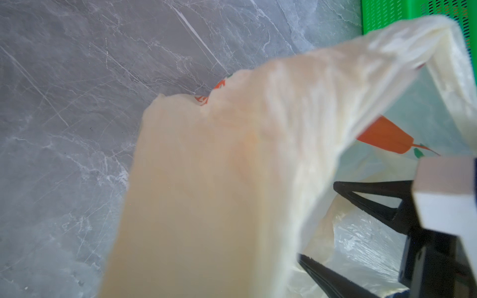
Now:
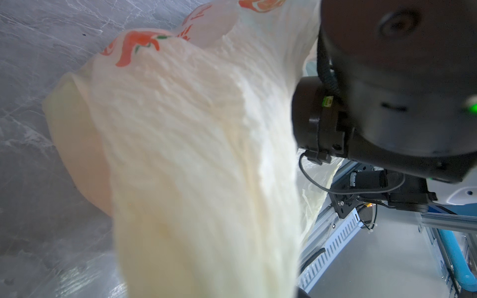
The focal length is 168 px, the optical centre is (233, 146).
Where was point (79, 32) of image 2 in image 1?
[178, 92]
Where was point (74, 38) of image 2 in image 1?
[173, 97]
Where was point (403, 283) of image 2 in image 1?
out of view
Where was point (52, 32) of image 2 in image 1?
[159, 91]
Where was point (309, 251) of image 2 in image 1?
out of view
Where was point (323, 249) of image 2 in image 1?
out of view
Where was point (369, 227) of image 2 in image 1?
out of view
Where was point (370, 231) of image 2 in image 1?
out of view
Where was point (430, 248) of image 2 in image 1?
out of view
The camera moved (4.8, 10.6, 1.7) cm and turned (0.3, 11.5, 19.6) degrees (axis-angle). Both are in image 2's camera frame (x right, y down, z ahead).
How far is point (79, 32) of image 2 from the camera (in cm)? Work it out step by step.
In image 1: (178, 92)
Lens distortion: small, but non-square pixels can throw off triangulation
Depth: about 22.1 cm
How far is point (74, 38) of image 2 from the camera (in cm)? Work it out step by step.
In image 1: (173, 97)
Lens distortion: small, but non-square pixels can throw off triangulation
Depth: about 21.7 cm
